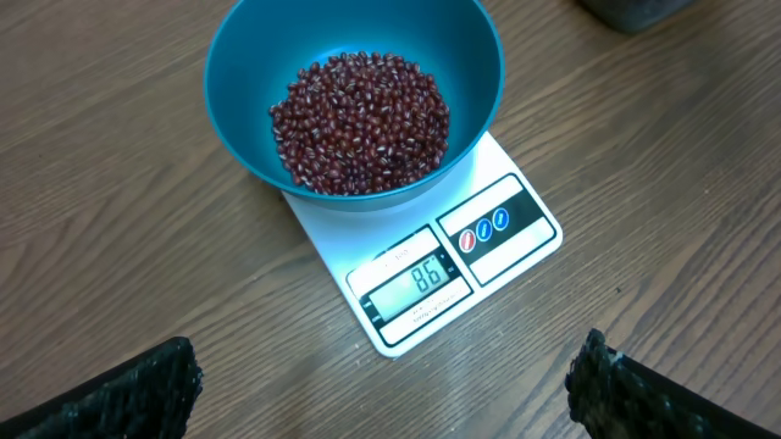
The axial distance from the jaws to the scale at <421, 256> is 0.16 m.
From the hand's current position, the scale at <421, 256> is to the right.
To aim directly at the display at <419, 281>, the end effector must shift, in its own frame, down.
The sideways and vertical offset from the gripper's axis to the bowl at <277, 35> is 0.08 m to the left and 0.07 m up.
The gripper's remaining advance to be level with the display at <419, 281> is 0.15 m.
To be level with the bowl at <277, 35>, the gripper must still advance 0.22 m.
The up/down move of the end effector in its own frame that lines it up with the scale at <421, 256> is 0.07 m down.
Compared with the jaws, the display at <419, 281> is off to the right.
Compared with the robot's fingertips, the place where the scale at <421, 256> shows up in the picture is higher.
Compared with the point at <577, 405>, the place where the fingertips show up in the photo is higher.
